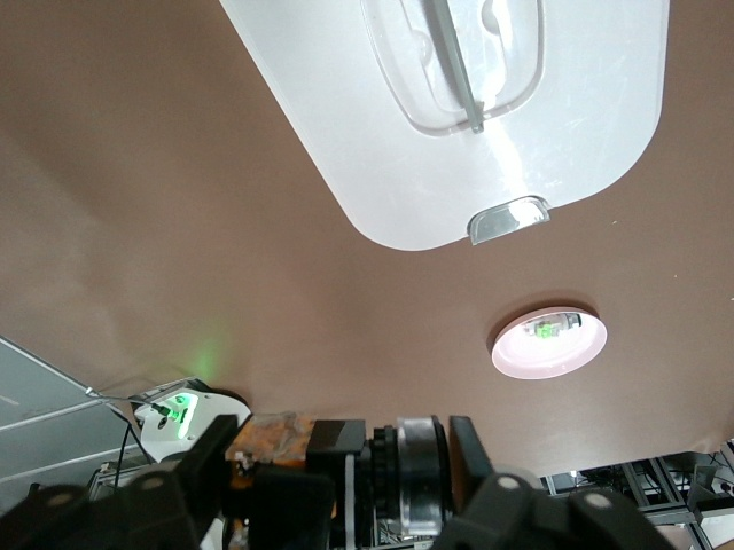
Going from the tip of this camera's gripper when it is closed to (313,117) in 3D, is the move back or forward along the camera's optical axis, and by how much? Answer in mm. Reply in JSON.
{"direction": "forward", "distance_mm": 134}

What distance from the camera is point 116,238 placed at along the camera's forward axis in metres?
0.552

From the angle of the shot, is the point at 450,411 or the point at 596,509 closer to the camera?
the point at 596,509

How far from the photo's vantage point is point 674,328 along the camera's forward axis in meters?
0.728

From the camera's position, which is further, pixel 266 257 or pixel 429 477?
pixel 266 257

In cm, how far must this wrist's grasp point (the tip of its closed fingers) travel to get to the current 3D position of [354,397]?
69.7

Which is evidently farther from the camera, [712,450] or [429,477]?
[712,450]

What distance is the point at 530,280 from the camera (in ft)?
2.082

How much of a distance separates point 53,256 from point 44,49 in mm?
271

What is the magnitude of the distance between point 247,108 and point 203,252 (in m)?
0.212

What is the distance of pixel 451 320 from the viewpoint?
0.692 meters

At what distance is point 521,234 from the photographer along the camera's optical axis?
572 millimetres

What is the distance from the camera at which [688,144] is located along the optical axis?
489mm

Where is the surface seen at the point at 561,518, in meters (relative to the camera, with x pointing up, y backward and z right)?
(-0.057, -0.105, 0.045)

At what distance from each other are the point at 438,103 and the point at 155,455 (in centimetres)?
81.0

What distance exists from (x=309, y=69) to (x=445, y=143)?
104mm

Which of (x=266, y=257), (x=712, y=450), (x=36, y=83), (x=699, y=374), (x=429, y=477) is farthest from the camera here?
(x=712, y=450)

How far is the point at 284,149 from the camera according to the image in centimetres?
47.6

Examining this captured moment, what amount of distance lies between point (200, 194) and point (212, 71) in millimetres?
145

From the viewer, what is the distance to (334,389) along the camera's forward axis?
2.689ft

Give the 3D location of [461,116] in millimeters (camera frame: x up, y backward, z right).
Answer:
(111, -301, 62)

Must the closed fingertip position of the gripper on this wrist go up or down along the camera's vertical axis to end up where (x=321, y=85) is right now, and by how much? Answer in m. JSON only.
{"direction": "up", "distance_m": 0.187}

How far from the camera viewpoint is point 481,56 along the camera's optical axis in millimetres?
272

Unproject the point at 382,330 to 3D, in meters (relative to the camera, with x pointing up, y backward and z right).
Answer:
(-0.080, -0.702, 0.019)

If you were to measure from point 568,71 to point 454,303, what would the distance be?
419 millimetres

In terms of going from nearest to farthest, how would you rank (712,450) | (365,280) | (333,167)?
(333,167)
(365,280)
(712,450)

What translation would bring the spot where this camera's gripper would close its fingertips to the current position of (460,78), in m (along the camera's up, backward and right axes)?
(0.179, -0.092, 0.062)
